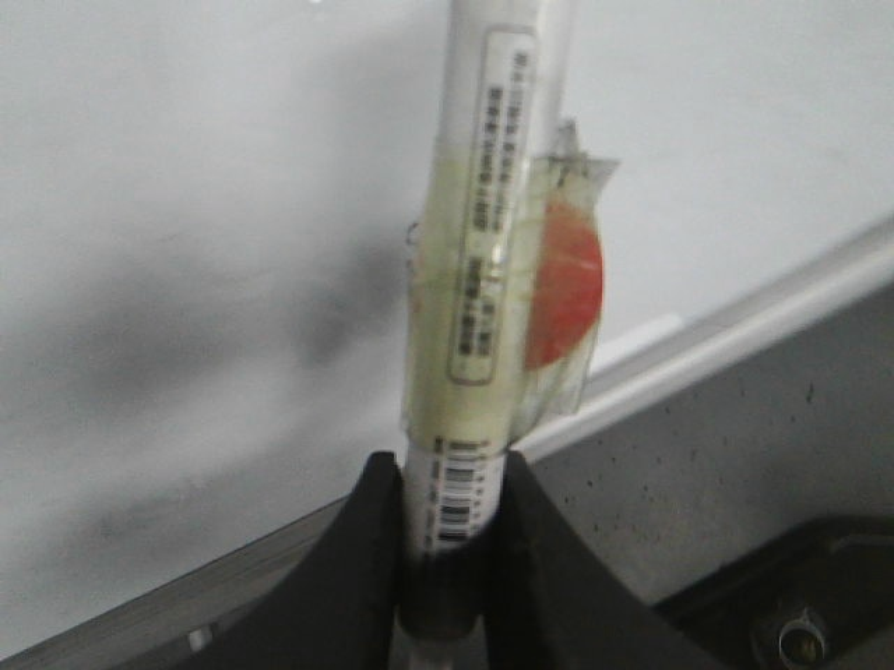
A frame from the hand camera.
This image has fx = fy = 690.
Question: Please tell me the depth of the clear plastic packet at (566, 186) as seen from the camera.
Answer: 90 millimetres

